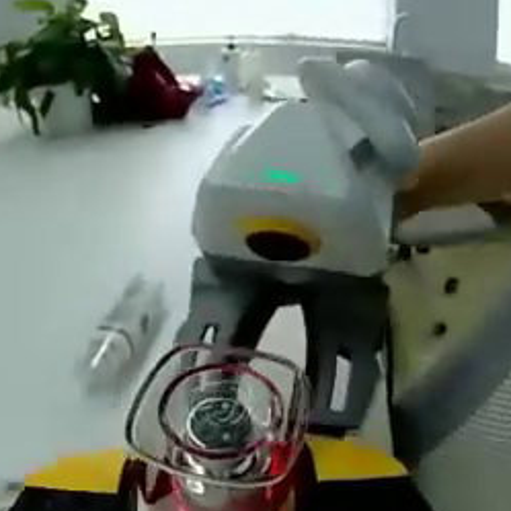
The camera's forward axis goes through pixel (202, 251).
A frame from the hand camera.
Q: Give the potted plant's coordinates in the camera frame, in millimetres, with axes x forward, y right, z up.
A: (886, -332, 380)
Q: From the gripper camera's point of view, where exactly is the bottle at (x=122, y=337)? Please answer with x, y, z in millimetres using the axes x forward, y right, z up.
A: (319, -57, -70)
